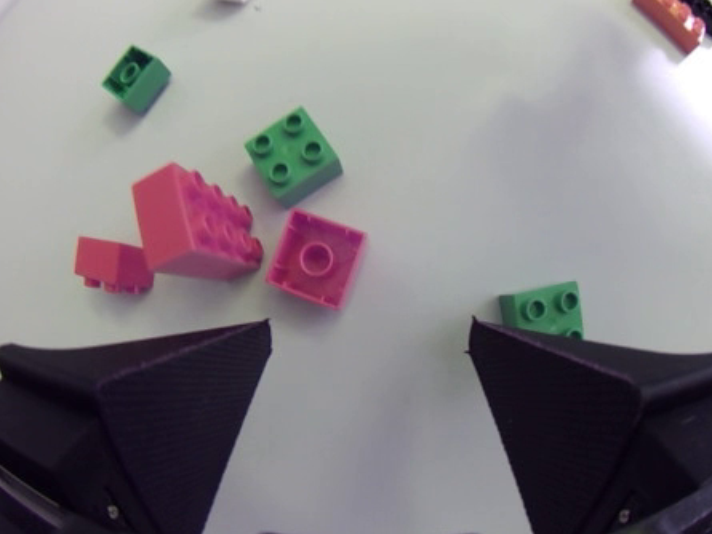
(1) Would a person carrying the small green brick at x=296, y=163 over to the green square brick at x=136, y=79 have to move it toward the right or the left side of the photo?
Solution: left
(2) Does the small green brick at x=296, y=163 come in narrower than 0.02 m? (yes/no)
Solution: no
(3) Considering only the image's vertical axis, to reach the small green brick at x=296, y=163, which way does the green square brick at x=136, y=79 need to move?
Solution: down
